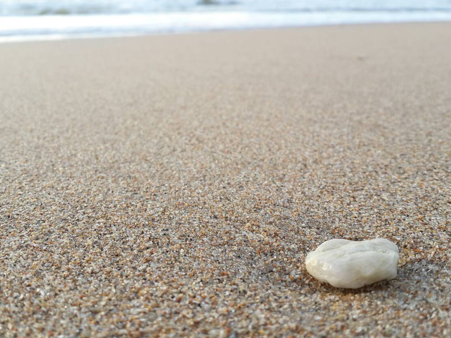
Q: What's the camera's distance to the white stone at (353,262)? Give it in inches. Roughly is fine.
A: Estimated at 8in.
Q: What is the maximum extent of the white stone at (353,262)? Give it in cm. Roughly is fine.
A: I'd guess 3cm.
